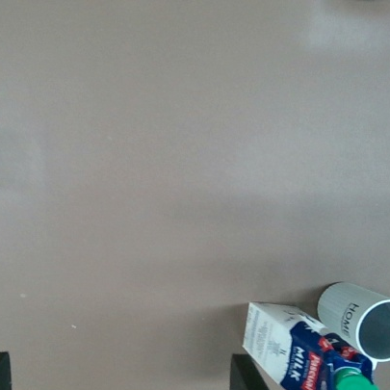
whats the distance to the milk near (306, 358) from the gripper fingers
about 32.2 centimeters
